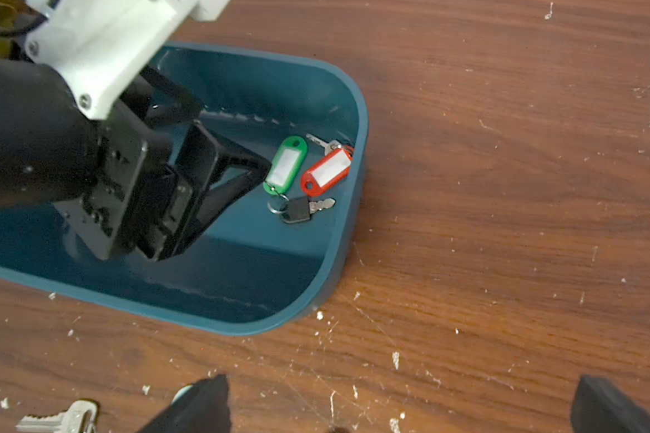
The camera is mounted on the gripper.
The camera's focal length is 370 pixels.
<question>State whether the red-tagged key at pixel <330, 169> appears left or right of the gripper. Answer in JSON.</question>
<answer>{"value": "left"}</answer>
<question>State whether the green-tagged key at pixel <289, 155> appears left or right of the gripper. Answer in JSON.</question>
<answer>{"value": "left"}</answer>
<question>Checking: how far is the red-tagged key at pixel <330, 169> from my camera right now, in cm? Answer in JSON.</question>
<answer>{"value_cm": 28.8}</answer>
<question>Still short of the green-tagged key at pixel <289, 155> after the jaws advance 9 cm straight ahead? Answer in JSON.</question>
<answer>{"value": true}</answer>
